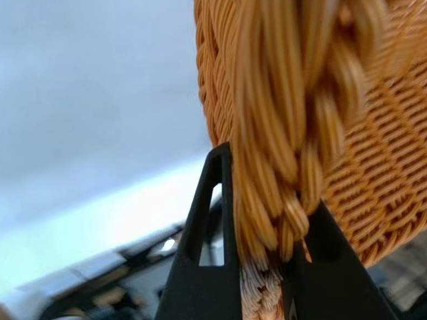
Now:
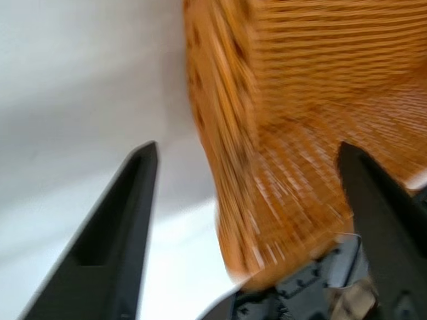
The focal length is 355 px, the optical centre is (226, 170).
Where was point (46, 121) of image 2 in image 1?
out of view
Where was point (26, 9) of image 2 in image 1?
out of view
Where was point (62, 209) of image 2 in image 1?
[82, 37]
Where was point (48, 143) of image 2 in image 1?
out of view
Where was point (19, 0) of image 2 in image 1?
out of view
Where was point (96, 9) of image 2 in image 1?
out of view
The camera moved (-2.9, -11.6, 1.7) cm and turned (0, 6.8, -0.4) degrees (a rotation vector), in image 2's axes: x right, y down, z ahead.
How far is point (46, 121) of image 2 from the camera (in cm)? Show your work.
Match in image 1: out of view, so can't triangulate
Estimated depth: about 17.9 cm
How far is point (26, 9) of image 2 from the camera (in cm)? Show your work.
Match in image 1: out of view, so can't triangulate
Estimated depth: about 15.0 cm
